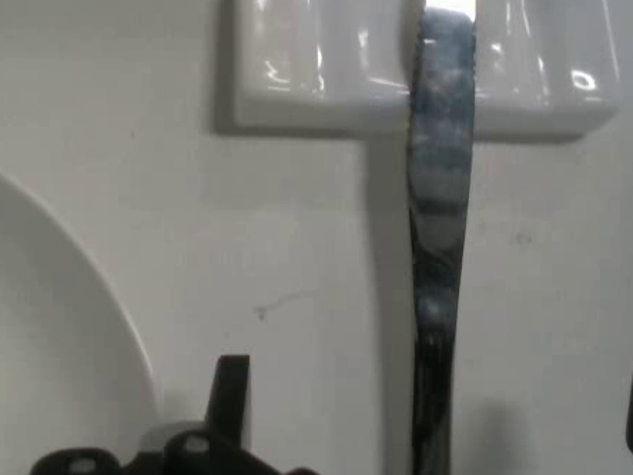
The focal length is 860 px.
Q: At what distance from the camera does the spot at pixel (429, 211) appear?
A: 0.229 metres
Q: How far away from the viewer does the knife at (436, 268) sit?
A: 0.228 metres
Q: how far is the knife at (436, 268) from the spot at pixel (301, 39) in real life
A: 0.069 metres
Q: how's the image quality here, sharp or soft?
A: It's a bit soft and grainy, with fine detail smeared.
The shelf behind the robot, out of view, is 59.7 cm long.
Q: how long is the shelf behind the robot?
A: The shelf behind the robot is 59.7 cm long.
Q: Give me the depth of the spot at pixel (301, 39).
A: 0.222 metres
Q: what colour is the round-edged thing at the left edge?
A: white or off-white
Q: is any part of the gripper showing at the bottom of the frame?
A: Yes, part of it shows along the bottom edge.
